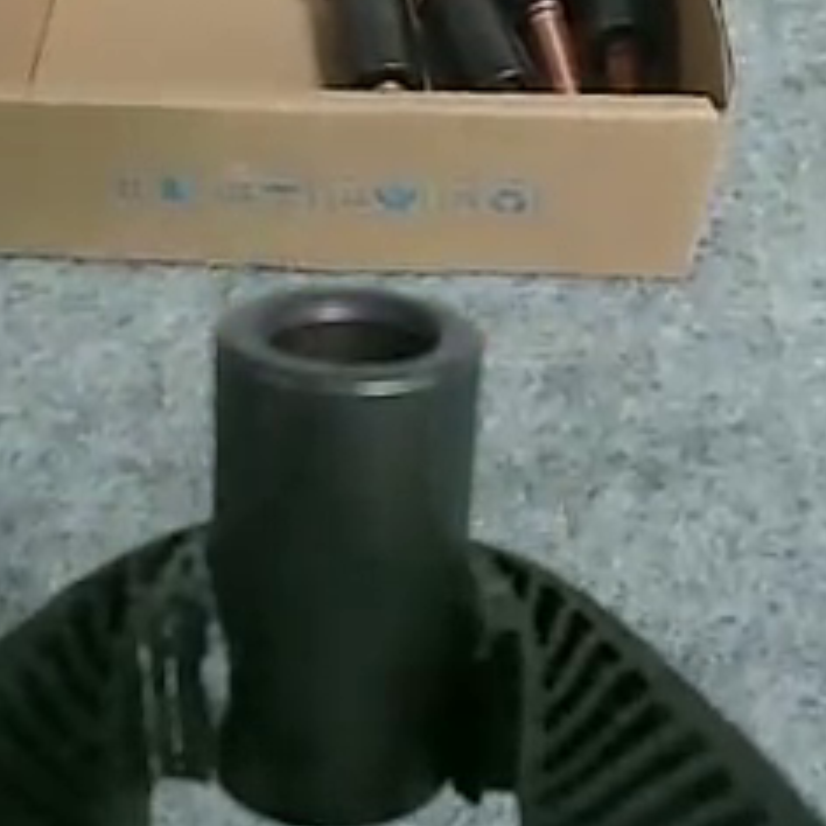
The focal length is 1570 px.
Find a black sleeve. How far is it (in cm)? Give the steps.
Position in the image: (341, 554)
Edges: (208, 556), (470, 556)
Apparent span = 470 − 208 = 262 px
True span ≈ 1.8 cm
Depth = focal length × true span ÷ apparent span = 1570 × 1.8 ÷ 262 = 10.8 cm
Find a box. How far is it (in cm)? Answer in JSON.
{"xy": [320, 183], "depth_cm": 30.9}
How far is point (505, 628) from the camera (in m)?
0.12
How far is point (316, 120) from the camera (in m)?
0.29
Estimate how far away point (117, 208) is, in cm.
31.8
